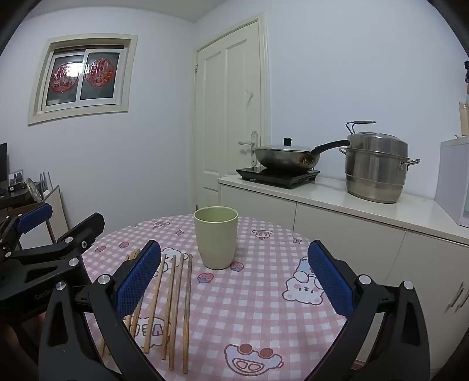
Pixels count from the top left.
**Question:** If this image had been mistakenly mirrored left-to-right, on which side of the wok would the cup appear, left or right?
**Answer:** right

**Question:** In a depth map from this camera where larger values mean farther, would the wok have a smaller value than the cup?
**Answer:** no

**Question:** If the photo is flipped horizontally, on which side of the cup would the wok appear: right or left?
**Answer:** left

